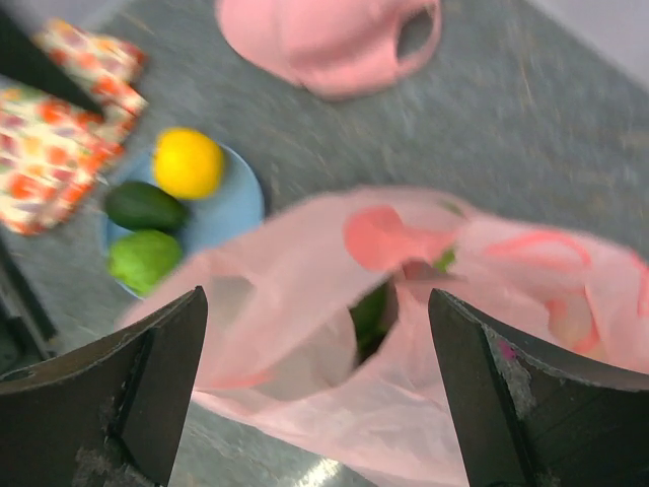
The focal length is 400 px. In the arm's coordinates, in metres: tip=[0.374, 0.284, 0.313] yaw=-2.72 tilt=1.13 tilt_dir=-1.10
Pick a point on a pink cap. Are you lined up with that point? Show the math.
Pink cap: at (332, 48)
Spot straight below the gripper: (336, 317)
Offset right in the image ~ -0.011 m
Offset up in the image ~ 0.307 m
Image right, in the arm's axes = (cos(yaw), sin(yaw)) = (cos(-2.72), sin(-2.72)) = (-0.912, -0.409)
Image up, in the arm's axes = (-sin(yaw), cos(yaw)) = (0.409, -0.912)
Move = offset right * image right + offset up * image up = -0.011 * (-0.912, -0.409) + 0.307 * (0.409, -0.912) = (0.136, -0.275) m
Goal = tip + move = (0.374, 0.284) + (0.136, -0.275) = (0.510, 0.009) m
Distance to move = sqrt(0.136**2 + (-0.275)**2) = 0.307 m
Lined up (within 0.02 m)? 0.307 >= 0.02, so no
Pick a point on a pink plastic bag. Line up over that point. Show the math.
Pink plastic bag: at (278, 372)
Spot straight below the gripper: (336, 317)
Offset right in the image ~ -0.035 m
Offset up in the image ~ -0.031 m
Image right, in the arm's axes = (cos(yaw), sin(yaw)) = (cos(-2.72), sin(-2.72)) = (-0.912, -0.409)
Image up, in the arm's axes = (-sin(yaw), cos(yaw)) = (0.409, -0.912)
Move = offset right * image right + offset up * image up = -0.035 * (-0.912, -0.409) + (-0.031) * (0.409, -0.912) = (0.019, 0.043) m
Goal = tip + move = (0.374, 0.284) + (0.019, 0.043) = (0.393, 0.327) m
Distance to move = sqrt(0.019**2 + 0.043**2) = 0.047 m
Lined up before the move (within 0.02 m)? 0.047 >= 0.02, so no
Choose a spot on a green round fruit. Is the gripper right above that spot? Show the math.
Green round fruit: at (143, 256)
Spot straight below the gripper: (336, 317)
Offset right in the image ~ -0.207 m
Offset up in the image ~ 0.074 m
Image right, in the arm's axes = (cos(yaw), sin(yaw)) = (cos(-2.72), sin(-2.72)) = (-0.912, -0.409)
Image up, in the arm's axes = (-sin(yaw), cos(yaw)) = (0.409, -0.912)
Move = offset right * image right + offset up * image up = -0.207 * (-0.912, -0.409) + 0.074 * (0.409, -0.912) = (0.219, 0.017) m
Goal = tip + move = (0.374, 0.284) + (0.219, 0.017) = (0.593, 0.301) m
Distance to move = sqrt(0.219**2 + 0.017**2) = 0.220 m
Lined up (within 0.02 m)? 0.220 >= 0.02, so no
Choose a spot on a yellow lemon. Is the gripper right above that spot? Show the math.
Yellow lemon: at (188, 159)
Spot straight below the gripper: (336, 317)
Offset right in the image ~ -0.165 m
Offset up in the image ~ 0.176 m
Image right, in the arm's axes = (cos(yaw), sin(yaw)) = (cos(-2.72), sin(-2.72)) = (-0.912, -0.409)
Image up, in the arm's axes = (-sin(yaw), cos(yaw)) = (0.409, -0.912)
Move = offset right * image right + offset up * image up = -0.165 * (-0.912, -0.409) + 0.176 * (0.409, -0.912) = (0.222, -0.093) m
Goal = tip + move = (0.374, 0.284) + (0.222, -0.093) = (0.596, 0.191) m
Distance to move = sqrt(0.222**2 + (-0.093)**2) = 0.241 m
Lined up (within 0.02 m)? 0.241 >= 0.02, so no
